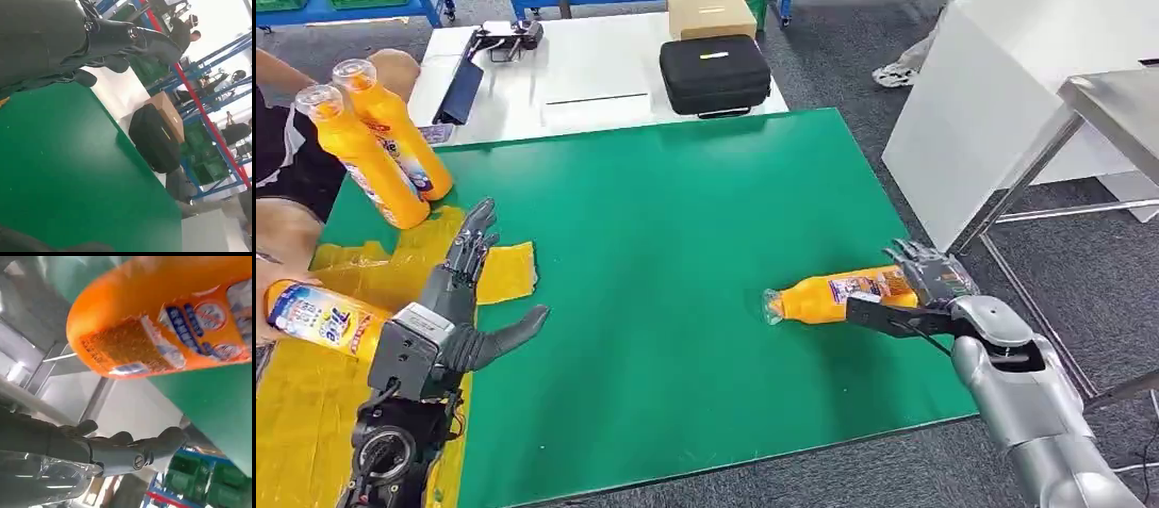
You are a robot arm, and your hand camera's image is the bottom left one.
Q: distance from camera to the point at (79, 272)? Use a full sentence.
A: The distance between the lens and the point at (79, 272) is 19.2 cm.
Q: Depth reading at the point at (118, 373)? Use a full sentence.
A: The point at (118, 373) appears at a camera distance of 18.5 cm.
Q: Does the point at (54, 417) lie beyond 120 cm of the camera? Return a boolean.
A: false
Q: How much farther into the scene does the point at (126, 309) lie than the point at (174, 270)? Use a full sentence.
A: Relative to the camera, the point at (126, 309) is deeper than the point at (174, 270) by 2.6 cm.
Q: Length of the straight line joining the point at (174, 270) and the point at (118, 373)? Use a full sentence.
A: The point at (118, 373) lies at a distance from the point at (174, 270) of about 9.5 cm.
Q: I'd like to know the distance between the point at (54, 417) and the point at (79, 272). Use a full sentence.
A: The point at (79, 272) lies at a distance from the point at (54, 417) of about 74.0 cm.
